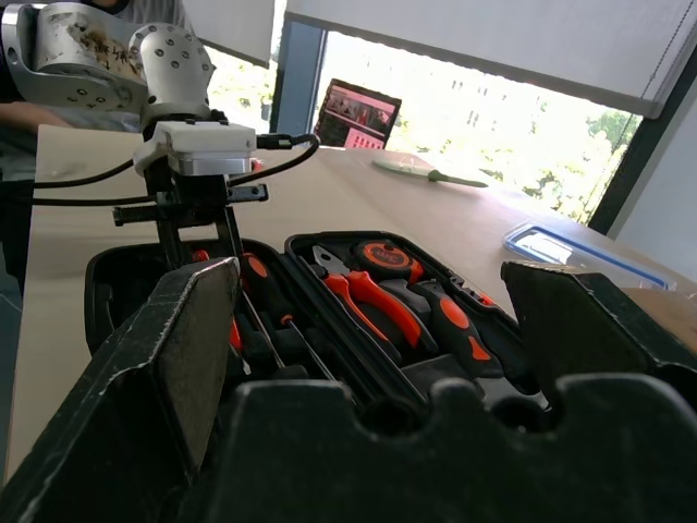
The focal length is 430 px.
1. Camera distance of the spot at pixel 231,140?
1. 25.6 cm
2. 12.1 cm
1.
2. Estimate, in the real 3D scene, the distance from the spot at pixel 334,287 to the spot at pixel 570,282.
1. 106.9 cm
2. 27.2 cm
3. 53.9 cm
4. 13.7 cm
2.
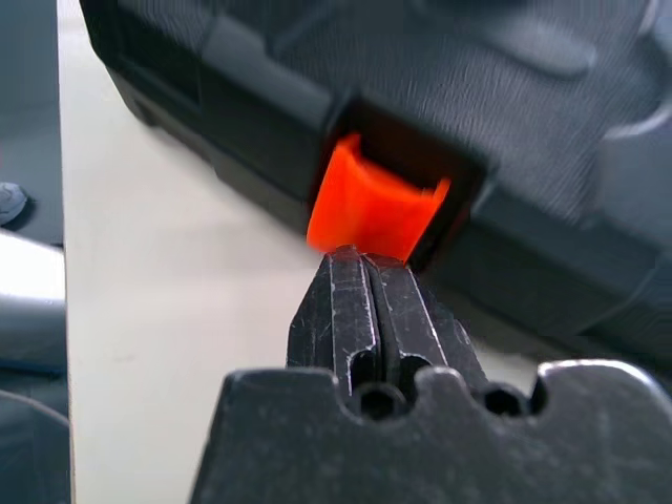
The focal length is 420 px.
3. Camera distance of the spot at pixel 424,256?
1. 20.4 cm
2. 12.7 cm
2.
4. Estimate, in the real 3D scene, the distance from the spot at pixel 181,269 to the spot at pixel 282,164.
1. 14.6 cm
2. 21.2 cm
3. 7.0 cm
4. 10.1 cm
3.
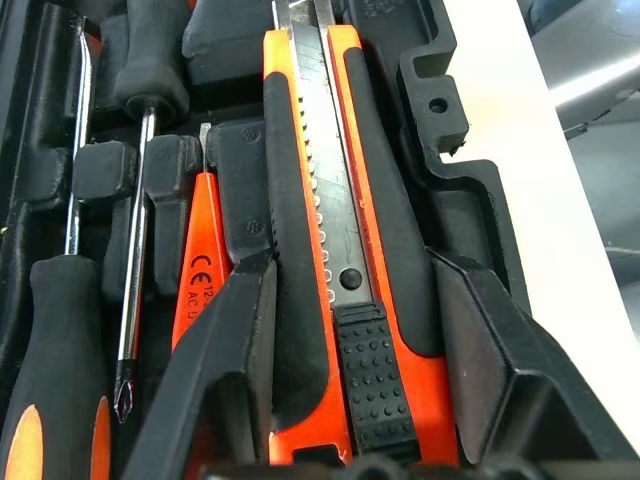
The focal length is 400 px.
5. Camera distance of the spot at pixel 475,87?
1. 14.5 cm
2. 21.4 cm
1.
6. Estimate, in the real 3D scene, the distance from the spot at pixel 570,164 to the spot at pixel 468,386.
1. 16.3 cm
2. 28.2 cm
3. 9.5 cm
3.
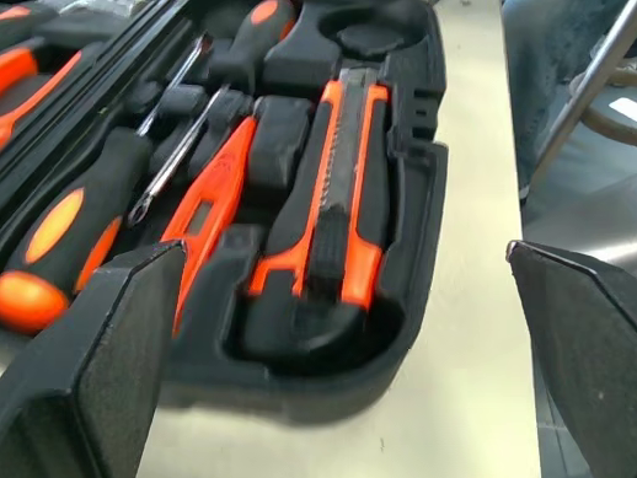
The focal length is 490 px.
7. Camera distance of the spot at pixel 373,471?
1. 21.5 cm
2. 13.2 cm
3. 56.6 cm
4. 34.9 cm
2.
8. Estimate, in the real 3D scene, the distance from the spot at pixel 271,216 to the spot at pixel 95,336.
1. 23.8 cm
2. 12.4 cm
2.
